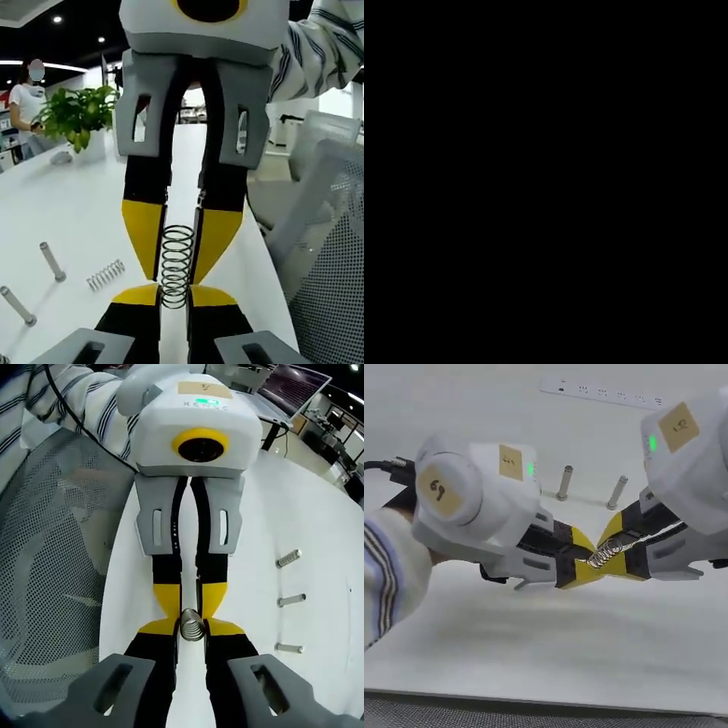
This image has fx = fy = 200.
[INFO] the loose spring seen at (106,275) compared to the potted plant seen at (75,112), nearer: the loose spring
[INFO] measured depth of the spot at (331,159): 19 cm
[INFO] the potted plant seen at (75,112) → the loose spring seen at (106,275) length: 62 cm
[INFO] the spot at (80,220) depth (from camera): 34 cm
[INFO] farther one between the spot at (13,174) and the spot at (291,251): the spot at (13,174)
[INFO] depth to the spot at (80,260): 24 cm
